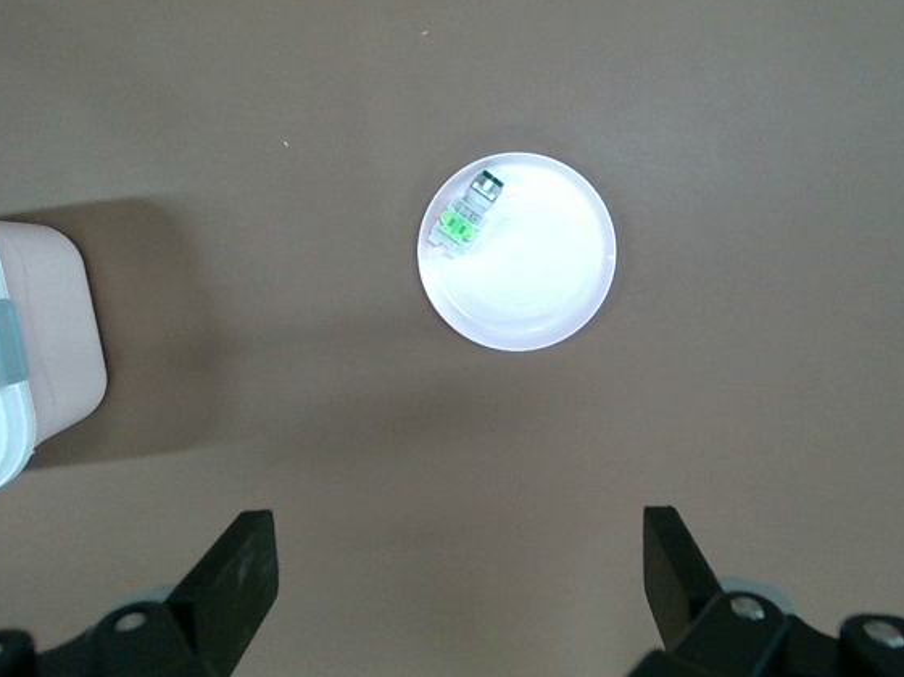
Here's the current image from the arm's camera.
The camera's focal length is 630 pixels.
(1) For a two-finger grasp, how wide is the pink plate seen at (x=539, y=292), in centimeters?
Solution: 18.5
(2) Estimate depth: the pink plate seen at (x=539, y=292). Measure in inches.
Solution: 23.5
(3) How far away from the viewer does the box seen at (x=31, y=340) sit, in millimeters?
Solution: 502
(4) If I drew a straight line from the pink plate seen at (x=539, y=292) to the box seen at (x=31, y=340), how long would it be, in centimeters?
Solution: 43.0
